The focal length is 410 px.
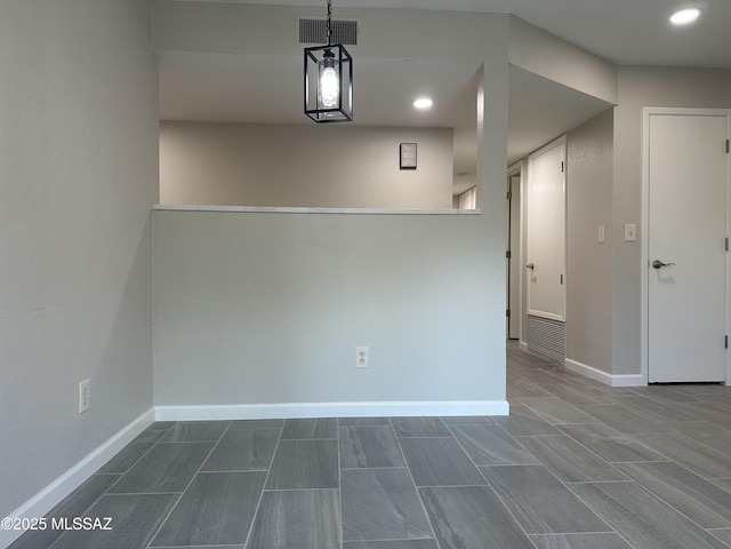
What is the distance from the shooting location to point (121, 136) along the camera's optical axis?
1969mm

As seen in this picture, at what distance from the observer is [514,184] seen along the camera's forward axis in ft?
17.2

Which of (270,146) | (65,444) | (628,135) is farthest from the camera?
(270,146)

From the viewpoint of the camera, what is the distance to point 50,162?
1461mm

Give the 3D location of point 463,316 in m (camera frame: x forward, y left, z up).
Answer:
(2.42, -0.57, -0.25)

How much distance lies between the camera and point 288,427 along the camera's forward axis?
2221mm

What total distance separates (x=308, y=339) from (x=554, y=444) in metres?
1.38

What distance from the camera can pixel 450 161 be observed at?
148 inches

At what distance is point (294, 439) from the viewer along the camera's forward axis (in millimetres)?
2049

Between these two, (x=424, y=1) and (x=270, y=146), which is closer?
(x=424, y=1)

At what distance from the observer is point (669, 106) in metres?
3.11

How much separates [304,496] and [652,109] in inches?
139

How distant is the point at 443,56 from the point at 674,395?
2.75 m

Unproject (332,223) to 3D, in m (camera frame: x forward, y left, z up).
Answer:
(2.38, 0.19, 0.29)

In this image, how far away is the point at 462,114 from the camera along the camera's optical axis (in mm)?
3340

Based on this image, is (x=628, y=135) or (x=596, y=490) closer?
(x=596, y=490)

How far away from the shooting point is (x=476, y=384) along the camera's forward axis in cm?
243

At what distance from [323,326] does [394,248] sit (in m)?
0.61

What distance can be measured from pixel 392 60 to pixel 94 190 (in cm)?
173

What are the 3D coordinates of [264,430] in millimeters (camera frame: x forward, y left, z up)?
(2168, 532, -820)

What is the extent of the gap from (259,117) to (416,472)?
9.72 feet

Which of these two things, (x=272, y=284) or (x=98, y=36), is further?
(x=272, y=284)

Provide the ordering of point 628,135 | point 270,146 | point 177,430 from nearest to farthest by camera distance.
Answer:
point 177,430, point 628,135, point 270,146
